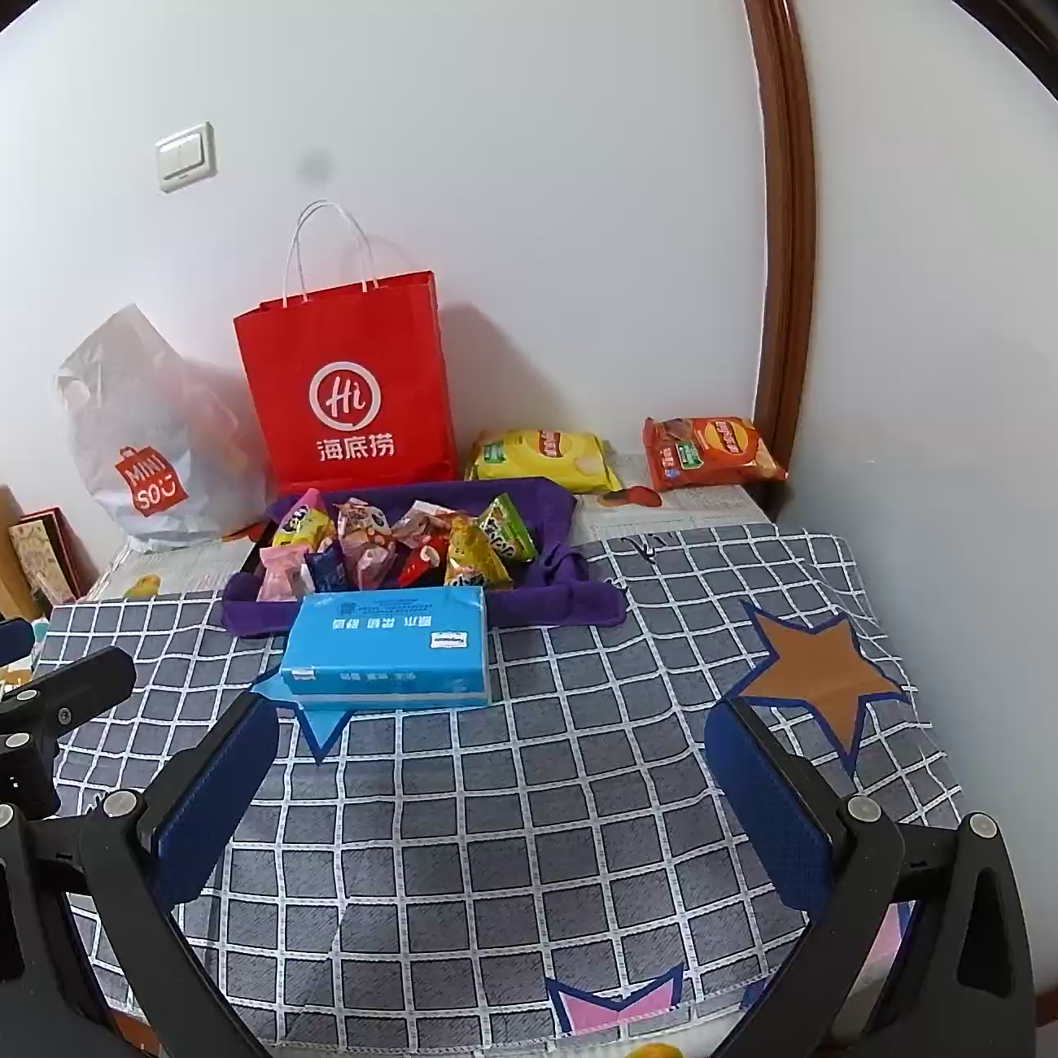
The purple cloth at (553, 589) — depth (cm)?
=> Somewhere near 42.5 cm.
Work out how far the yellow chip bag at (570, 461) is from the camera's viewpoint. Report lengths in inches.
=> The yellow chip bag at (570, 461) sits about 24.3 in away.
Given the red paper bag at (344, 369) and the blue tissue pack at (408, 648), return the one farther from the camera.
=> The red paper bag, it's more distant.
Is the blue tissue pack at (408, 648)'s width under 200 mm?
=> yes
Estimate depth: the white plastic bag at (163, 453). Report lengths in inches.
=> It's 19.6 in away.
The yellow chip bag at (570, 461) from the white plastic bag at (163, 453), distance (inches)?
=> Just about 19.9 in.
